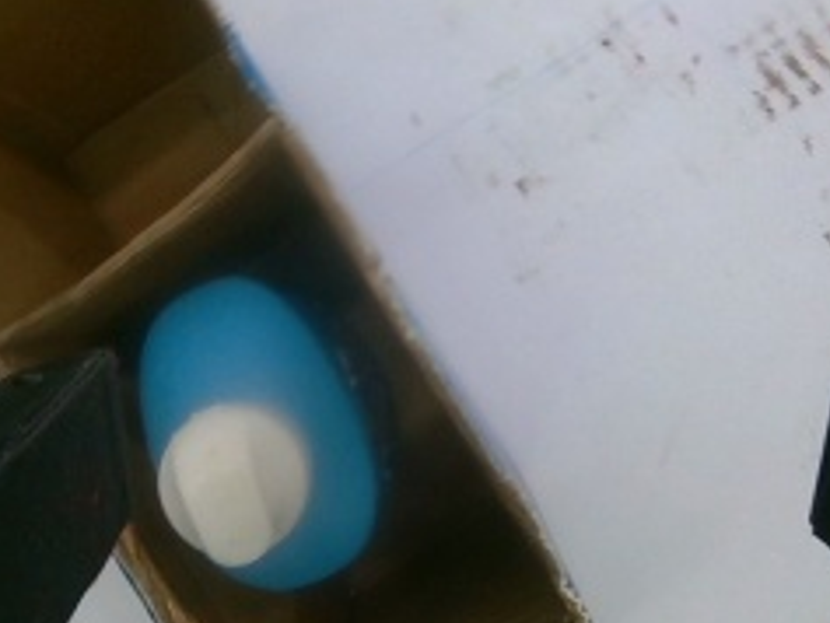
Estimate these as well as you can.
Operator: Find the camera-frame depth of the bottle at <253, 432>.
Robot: Relative to the camera, the bottle at <253, 432> sits at a depth of 15.7 centimetres.
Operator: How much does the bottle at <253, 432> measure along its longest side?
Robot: The longest side of the bottle at <253, 432> is approximately 8.1 centimetres.
